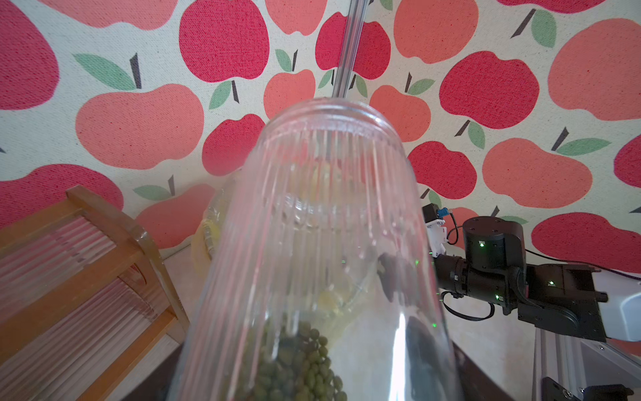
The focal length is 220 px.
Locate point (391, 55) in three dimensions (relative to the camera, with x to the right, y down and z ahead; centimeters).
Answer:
(20.5, -35.7, 60.7)

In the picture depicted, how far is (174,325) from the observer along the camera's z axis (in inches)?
11.47

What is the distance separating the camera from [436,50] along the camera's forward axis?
1.765ft

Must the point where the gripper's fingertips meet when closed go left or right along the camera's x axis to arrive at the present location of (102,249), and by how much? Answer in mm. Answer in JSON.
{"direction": "left", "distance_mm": 199}

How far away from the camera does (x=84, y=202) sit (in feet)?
0.68

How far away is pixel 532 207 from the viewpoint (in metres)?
0.53

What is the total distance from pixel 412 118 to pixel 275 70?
0.39m

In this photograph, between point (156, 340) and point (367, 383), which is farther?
point (156, 340)

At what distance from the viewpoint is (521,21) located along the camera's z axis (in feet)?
1.42

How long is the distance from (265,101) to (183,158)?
0.739 ft

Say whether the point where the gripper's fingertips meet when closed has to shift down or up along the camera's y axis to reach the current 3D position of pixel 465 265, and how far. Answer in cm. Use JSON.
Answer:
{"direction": "down", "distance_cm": 4.8}

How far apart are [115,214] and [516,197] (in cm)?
75.4

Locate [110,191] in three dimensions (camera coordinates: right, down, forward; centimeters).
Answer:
(-35.1, -0.8, 38.0)

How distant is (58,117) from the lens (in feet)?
0.97

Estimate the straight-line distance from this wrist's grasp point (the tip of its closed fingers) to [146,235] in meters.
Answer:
0.19

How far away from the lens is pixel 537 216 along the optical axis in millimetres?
534

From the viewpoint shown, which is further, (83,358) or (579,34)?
(579,34)

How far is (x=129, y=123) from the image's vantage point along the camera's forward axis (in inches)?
14.13

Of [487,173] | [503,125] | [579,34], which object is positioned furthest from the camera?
[487,173]

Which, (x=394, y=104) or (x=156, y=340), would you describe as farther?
(x=394, y=104)

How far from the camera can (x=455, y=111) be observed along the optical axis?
55.9 centimetres

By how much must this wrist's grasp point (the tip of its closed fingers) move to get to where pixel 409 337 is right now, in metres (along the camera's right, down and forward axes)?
(0.042, 0.009, 0.005)

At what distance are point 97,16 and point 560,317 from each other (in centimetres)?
67.6

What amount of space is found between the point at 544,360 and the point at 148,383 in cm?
74.4

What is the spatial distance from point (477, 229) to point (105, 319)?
2.077 ft

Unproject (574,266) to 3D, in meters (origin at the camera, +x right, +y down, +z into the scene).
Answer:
(0.347, 0.088, 0.300)

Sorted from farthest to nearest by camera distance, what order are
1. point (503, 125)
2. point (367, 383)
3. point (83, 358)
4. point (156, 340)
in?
1. point (503, 125)
2. point (83, 358)
3. point (156, 340)
4. point (367, 383)
